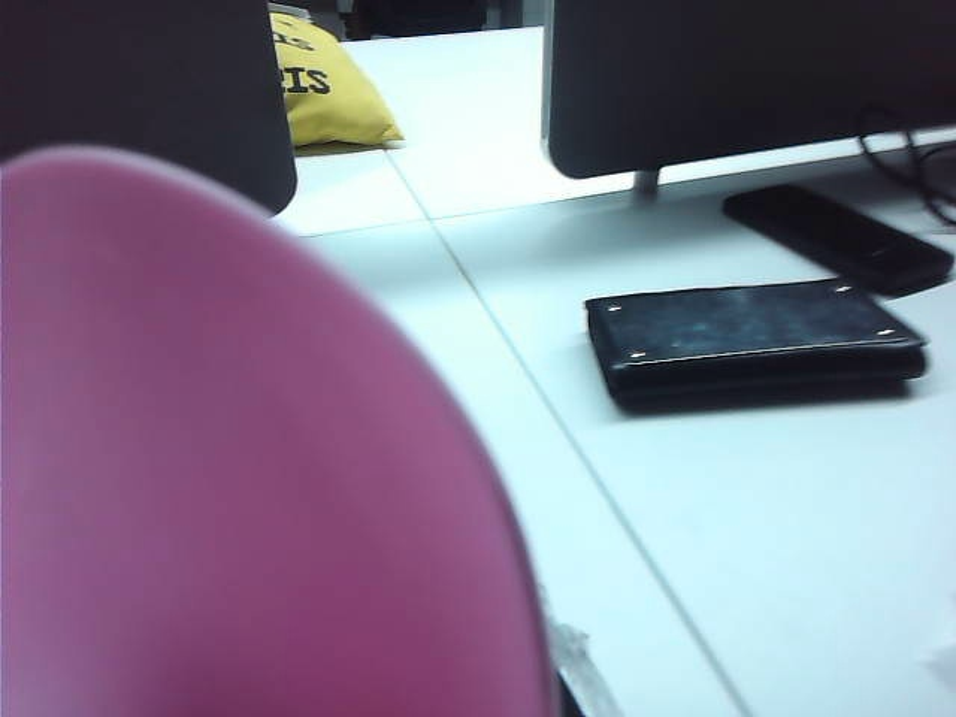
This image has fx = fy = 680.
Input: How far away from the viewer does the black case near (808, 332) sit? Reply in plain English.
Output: Close to 14.6 inches.
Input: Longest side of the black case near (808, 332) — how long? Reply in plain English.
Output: Looks like 6.7 inches.
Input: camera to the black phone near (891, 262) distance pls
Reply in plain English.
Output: Close to 18.3 inches.
